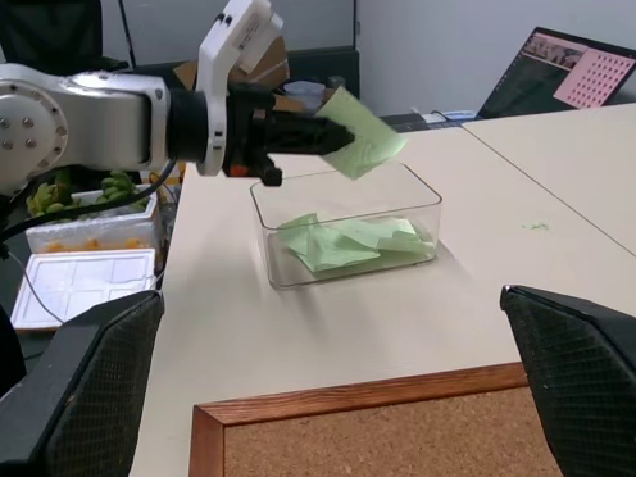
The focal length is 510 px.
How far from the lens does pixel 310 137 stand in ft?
1.271

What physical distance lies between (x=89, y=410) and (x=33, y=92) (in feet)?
0.851

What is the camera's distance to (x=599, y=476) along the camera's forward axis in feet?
0.241

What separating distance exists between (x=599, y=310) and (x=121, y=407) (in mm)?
76

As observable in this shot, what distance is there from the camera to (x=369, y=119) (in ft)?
1.341

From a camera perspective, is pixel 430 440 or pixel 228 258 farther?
pixel 228 258

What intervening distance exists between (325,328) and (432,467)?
137mm

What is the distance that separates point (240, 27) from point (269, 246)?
0.577 ft

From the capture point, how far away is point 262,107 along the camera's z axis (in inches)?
13.70

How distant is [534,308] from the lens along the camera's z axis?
0.095 meters

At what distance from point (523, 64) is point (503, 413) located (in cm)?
102.8

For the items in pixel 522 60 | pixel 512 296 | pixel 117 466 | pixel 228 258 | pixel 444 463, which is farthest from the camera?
pixel 522 60

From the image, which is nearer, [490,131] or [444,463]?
[444,463]

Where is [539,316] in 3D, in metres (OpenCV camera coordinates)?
(0.040, 0.014, 0.093)

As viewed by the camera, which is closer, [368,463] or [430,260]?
[368,463]

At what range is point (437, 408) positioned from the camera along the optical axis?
272mm

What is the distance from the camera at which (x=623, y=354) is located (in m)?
0.071

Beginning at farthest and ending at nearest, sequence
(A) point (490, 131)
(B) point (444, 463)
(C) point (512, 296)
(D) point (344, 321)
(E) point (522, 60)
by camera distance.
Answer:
(E) point (522, 60) > (A) point (490, 131) > (D) point (344, 321) > (B) point (444, 463) > (C) point (512, 296)

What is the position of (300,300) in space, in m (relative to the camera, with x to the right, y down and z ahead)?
(-0.014, 0.048, 0.389)

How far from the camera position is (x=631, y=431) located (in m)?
0.067

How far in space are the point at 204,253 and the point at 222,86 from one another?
0.576 feet

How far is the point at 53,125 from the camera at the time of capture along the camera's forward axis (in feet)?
0.902

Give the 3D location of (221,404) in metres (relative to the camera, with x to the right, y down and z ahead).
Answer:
(-0.056, 0.097, 0.287)
